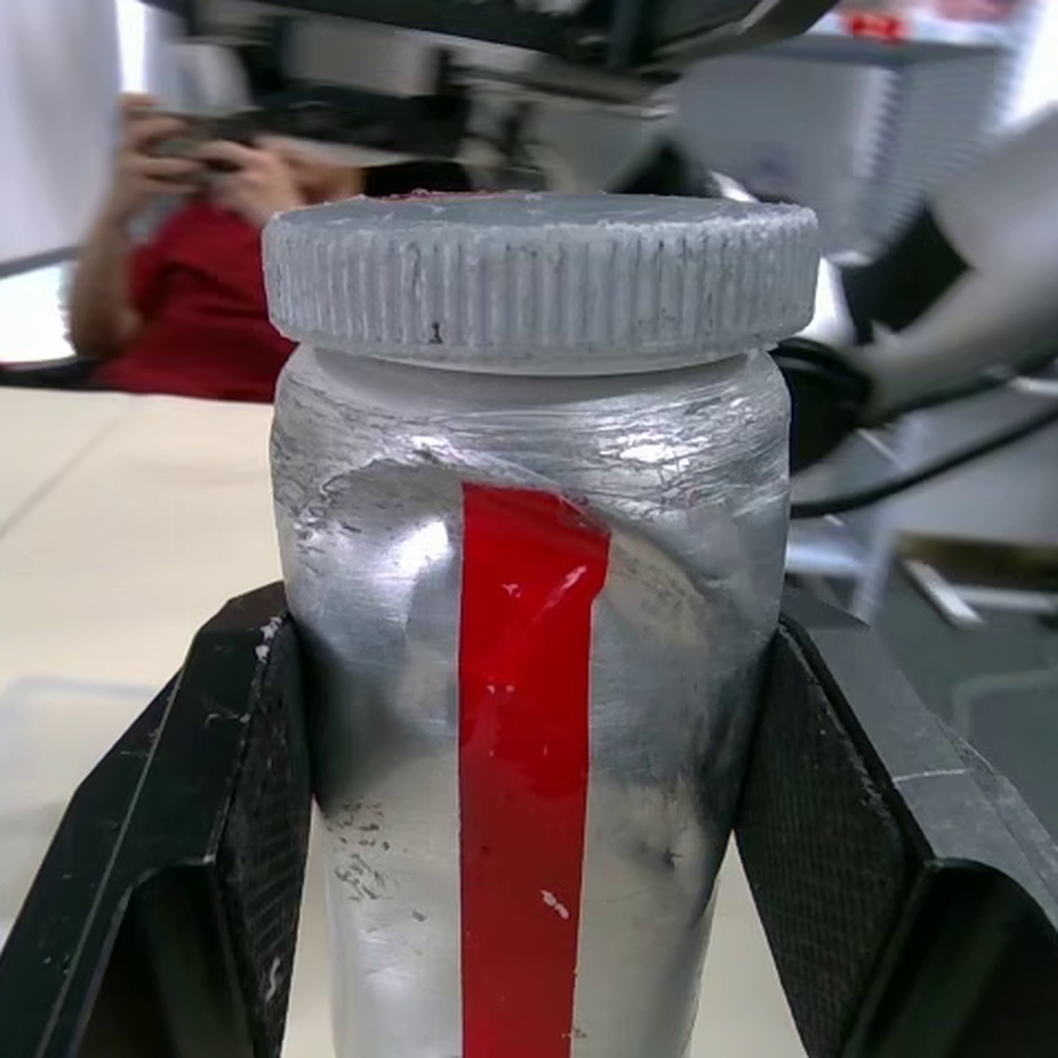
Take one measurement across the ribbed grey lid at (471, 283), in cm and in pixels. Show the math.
Actual span ≈ 4.5 cm
Opposite edges: (265, 283), (814, 283)
Span in the image = 814 - 265 = 549 px
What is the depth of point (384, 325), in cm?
6.5
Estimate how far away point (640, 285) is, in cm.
6.2
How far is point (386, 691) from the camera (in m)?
0.077
